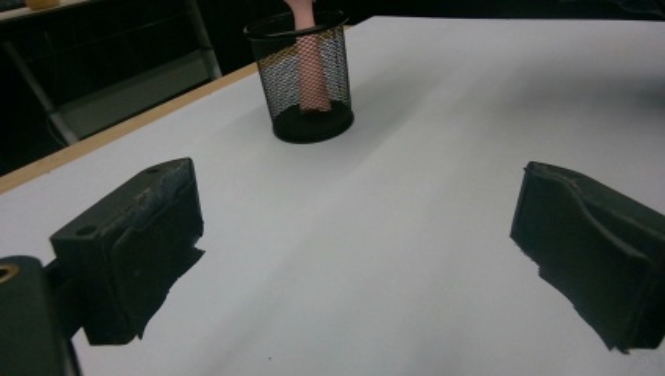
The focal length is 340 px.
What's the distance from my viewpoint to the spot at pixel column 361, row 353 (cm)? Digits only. 15.9
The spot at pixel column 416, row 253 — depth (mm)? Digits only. 202
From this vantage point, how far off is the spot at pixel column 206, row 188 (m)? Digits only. 0.285
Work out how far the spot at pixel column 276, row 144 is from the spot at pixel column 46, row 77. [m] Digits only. 1.575
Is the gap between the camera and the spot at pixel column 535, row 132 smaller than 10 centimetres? no
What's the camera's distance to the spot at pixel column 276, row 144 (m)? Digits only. 0.330
